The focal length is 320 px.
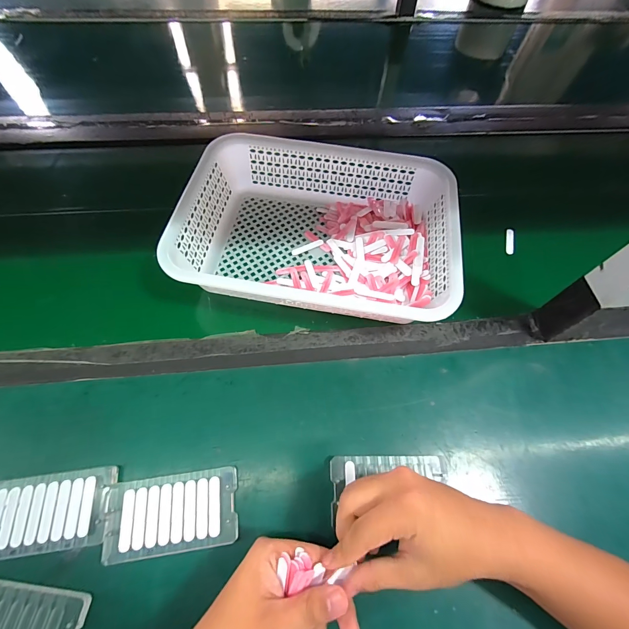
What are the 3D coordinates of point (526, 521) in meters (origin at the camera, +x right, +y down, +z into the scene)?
(0.174, 0.170, 0.261)

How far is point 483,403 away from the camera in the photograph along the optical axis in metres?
0.384

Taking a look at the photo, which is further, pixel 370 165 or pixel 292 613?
pixel 370 165

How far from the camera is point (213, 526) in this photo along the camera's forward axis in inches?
12.17

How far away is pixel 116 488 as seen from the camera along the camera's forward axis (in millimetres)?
323

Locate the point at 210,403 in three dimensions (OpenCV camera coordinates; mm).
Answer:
(-121, 104, 371)

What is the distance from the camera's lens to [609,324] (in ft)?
1.429

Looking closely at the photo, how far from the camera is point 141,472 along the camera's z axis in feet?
1.112

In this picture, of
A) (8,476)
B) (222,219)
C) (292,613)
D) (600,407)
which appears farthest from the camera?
(222,219)

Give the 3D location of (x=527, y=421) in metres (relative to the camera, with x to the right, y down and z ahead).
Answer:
(0.253, 0.127, 0.377)

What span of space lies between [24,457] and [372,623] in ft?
1.295

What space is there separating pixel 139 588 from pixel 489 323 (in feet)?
1.606

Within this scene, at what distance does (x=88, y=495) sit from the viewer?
31.7 cm

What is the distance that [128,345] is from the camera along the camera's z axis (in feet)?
1.313

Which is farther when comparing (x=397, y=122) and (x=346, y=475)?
(x=397, y=122)

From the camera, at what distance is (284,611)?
9.15 inches

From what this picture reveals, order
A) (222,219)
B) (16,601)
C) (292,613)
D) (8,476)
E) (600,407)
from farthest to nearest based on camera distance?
(222,219)
(600,407)
(8,476)
(16,601)
(292,613)

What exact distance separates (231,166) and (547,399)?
548mm

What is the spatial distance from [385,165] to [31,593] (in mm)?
621

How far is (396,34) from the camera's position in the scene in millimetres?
896

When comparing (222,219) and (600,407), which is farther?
(222,219)

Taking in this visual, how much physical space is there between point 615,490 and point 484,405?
15.4 cm

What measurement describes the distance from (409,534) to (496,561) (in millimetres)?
74
